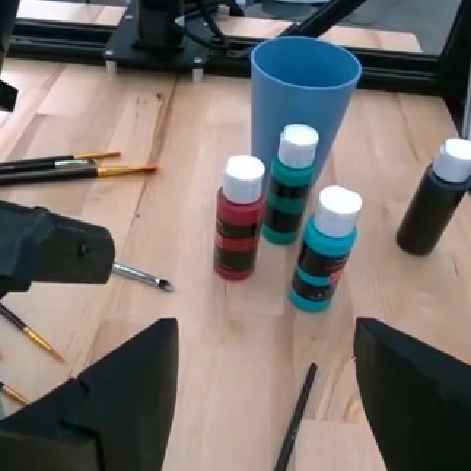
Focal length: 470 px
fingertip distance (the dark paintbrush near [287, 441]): 20.4 cm
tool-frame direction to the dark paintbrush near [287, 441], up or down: down
